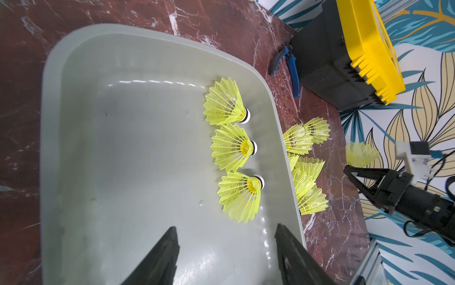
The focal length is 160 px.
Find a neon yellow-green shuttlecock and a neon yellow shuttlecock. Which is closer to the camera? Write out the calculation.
Neon yellow-green shuttlecock: pixel (316, 126), depth ~ 38.6 cm
Neon yellow shuttlecock: pixel (240, 188), depth ~ 24.1 cm
Comparison: 24.1 < 38.6
Closer: neon yellow shuttlecock
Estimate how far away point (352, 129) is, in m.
0.642
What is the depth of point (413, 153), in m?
0.319
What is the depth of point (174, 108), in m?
0.218
